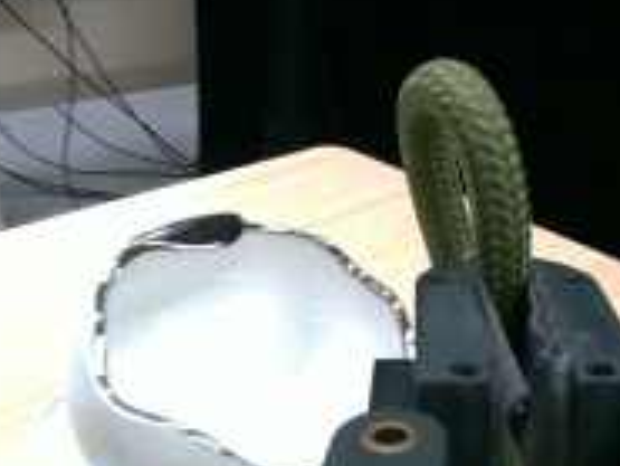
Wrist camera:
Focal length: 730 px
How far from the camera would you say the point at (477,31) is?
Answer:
roughly 115.3 centimetres
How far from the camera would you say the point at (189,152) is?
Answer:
roughly 189.3 centimetres
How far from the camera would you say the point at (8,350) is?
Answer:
roughly 42.4 centimetres
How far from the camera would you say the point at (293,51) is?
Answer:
roughly 141.1 centimetres
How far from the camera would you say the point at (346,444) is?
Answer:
roughly 6.9 centimetres
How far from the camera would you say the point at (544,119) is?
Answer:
roughly 109.6 centimetres
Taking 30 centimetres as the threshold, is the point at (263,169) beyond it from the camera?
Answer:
yes
